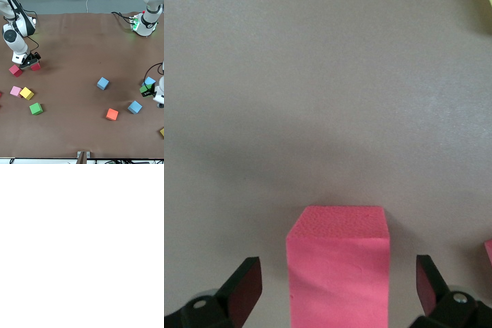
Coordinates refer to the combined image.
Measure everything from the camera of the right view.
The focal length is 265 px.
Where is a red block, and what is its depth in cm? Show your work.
Pixel: (338, 264)
Opposite edges: (287, 266), (389, 266)
Apparent span = 389 - 287 = 102 px
Actual span ≈ 5.7 cm
Distance = focal length × actual span / apparent span = 265 × 5.7 / 102 = 14.8 cm
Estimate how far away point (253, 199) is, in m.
0.207
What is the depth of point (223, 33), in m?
0.189
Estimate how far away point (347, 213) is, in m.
0.189
